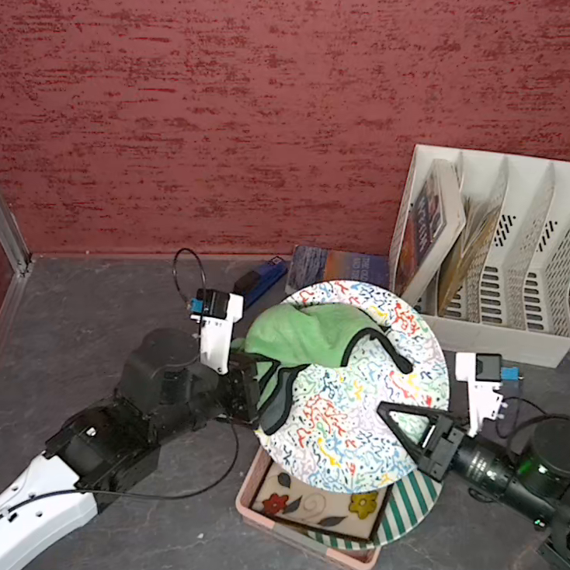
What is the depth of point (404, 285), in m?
1.091
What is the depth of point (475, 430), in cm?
59.6
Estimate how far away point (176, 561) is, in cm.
83.7
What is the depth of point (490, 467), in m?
0.583
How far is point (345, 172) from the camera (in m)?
1.094
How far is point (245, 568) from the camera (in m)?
0.831
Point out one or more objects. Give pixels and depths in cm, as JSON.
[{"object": "yellow illustrated children's book", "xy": [477, 233], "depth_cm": 95.9}]
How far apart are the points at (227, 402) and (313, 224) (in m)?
0.654
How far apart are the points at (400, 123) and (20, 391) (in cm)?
84.2
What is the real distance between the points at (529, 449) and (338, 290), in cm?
27.7
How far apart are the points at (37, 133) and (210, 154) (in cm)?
32.0
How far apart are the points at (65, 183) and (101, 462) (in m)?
0.769
